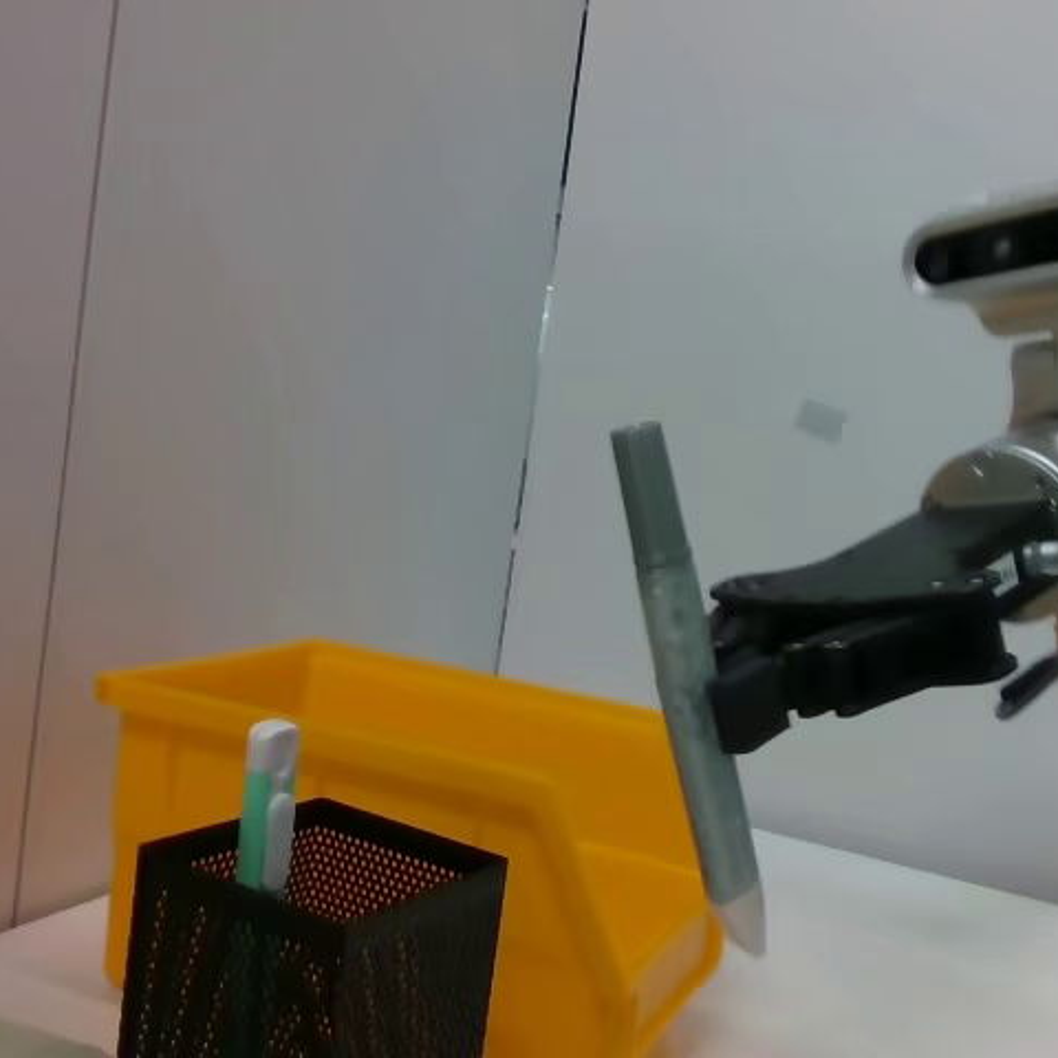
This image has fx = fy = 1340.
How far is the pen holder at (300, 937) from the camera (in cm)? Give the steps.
Physical span: about 9.6 cm
Edges: (133, 929), (499, 929)
Apparent span = 499 - 133 = 366 px
Distance from the camera = focal length * physical span / apparent span = 1340 * 9.6 / 366 = 35.1 cm
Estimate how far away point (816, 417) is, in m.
0.840
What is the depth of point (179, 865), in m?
0.345
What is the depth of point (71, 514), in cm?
54.8
